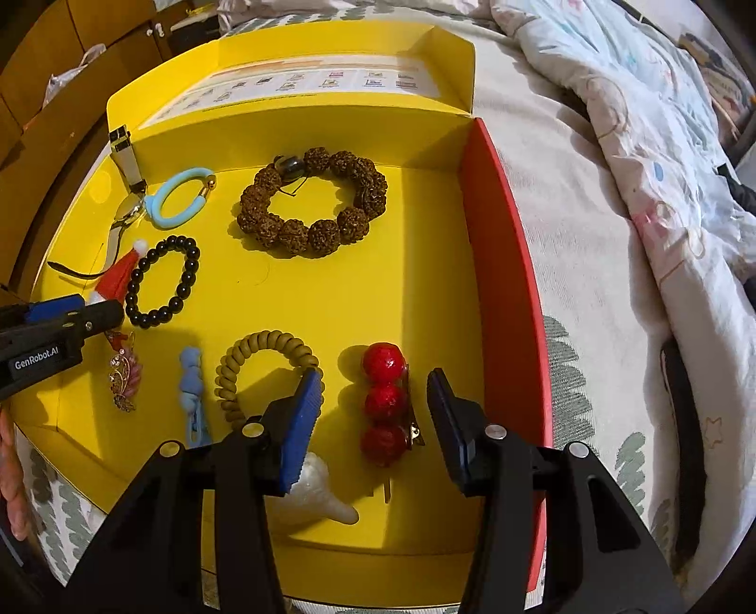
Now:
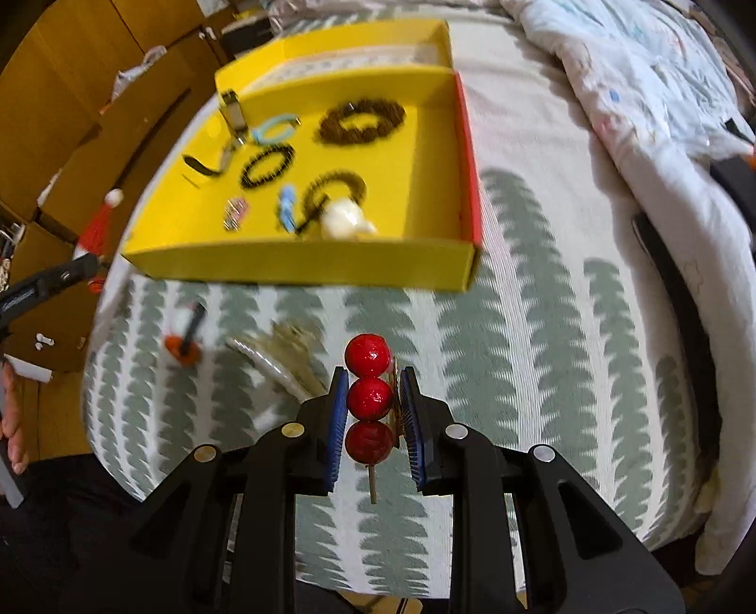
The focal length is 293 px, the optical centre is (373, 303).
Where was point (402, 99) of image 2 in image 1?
[378, 152]
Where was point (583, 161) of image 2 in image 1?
[623, 271]
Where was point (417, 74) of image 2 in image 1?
[411, 112]
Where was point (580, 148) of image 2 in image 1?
[620, 249]
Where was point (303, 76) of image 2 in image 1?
[224, 103]
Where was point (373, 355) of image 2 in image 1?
moved
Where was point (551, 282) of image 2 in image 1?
hidden
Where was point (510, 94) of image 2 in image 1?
[529, 149]
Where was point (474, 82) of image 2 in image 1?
hidden
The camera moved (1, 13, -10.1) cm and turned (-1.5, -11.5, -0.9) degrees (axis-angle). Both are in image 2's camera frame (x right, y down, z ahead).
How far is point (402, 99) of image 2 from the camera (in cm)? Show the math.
In image 1: (378, 152)
Lens distortion: too large to triangulate
Estimated depth ≈ 28.9 cm
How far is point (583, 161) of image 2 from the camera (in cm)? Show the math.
In image 1: (623, 271)
Lens distortion: too large to triangulate
Estimated depth ≈ 23.3 cm
